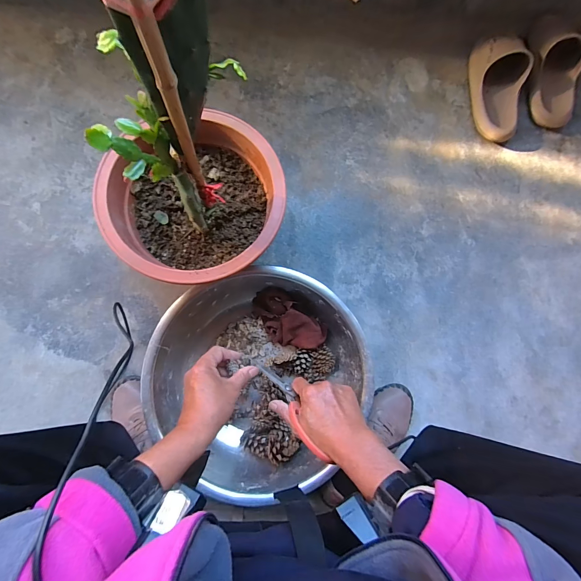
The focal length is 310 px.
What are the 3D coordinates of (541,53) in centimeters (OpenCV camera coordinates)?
(54.7, -51.6, 67.8)

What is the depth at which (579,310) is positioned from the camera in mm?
665

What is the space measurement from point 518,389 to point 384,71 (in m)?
0.760

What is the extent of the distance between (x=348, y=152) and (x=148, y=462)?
0.676 metres

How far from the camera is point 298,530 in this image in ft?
0.992

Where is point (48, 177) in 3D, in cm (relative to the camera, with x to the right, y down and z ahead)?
(-50.4, -23.6, 65.0)

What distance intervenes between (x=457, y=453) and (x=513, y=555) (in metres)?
0.193

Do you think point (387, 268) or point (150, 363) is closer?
point (150, 363)

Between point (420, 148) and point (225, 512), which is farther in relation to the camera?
point (420, 148)

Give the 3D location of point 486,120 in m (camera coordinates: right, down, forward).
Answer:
(0.428, -0.372, 0.682)

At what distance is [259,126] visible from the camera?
0.704m

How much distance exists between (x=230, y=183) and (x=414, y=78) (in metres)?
0.538

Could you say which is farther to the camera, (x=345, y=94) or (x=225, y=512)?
(x=345, y=94)

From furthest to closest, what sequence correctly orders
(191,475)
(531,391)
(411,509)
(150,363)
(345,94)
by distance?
1. (345,94)
2. (531,391)
3. (150,363)
4. (191,475)
5. (411,509)

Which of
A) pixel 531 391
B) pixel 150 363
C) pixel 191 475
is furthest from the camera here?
pixel 531 391

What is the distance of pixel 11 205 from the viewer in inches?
25.08

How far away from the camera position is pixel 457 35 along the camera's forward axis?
2.451ft

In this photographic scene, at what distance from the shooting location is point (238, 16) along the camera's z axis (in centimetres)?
73.2

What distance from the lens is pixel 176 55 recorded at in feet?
0.807

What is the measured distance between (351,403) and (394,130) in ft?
2.019

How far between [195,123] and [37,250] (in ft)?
1.686

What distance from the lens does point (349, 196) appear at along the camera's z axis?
0.688m

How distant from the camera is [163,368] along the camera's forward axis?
545 millimetres
